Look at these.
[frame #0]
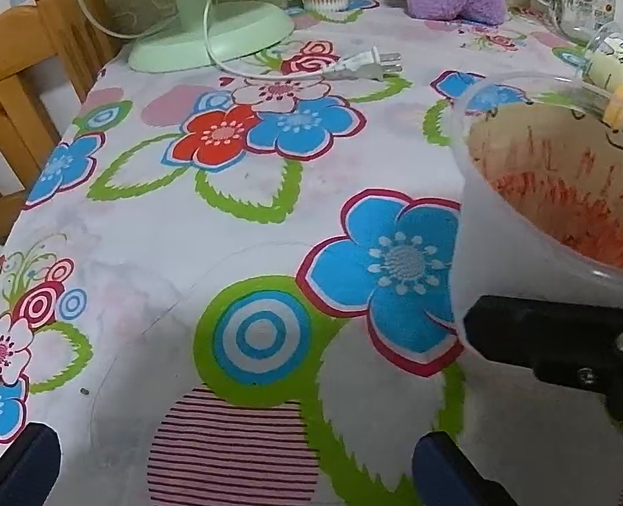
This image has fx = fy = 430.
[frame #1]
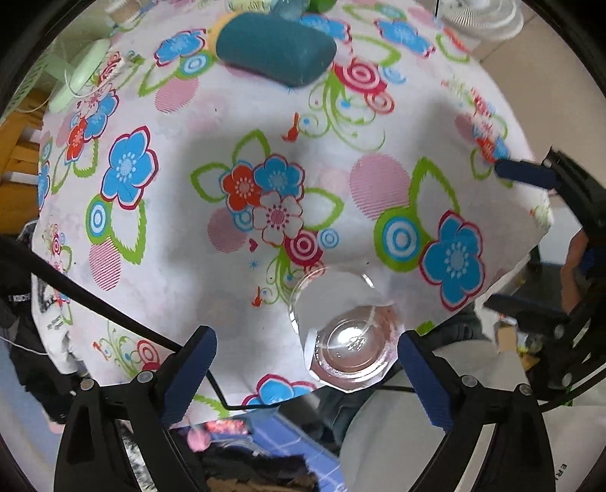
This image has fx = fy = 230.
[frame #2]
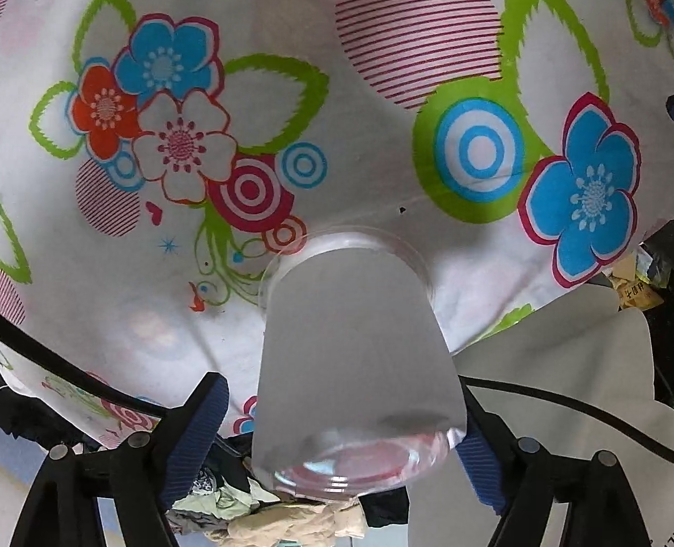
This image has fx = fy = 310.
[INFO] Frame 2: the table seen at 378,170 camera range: 10.3 cm.
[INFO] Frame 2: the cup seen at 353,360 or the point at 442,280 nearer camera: The cup seen at 353,360.
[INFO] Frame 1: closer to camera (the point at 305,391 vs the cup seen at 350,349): The cup seen at 350,349.
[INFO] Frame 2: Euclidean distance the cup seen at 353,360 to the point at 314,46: 9.5 cm.
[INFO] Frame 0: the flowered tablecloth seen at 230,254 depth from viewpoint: 18.8 cm.
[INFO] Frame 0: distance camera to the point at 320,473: 12.1 cm.
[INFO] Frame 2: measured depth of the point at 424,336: 8.6 cm.
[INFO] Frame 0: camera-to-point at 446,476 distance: 9.2 cm.
